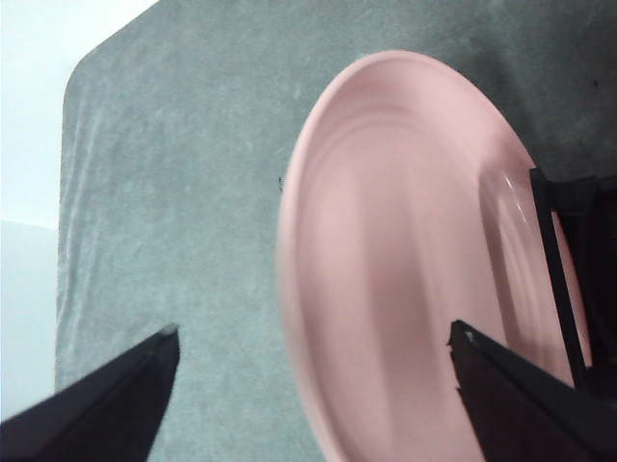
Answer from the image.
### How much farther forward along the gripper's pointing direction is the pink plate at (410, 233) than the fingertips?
Approx. 3 inches

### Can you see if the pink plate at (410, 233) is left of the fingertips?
No

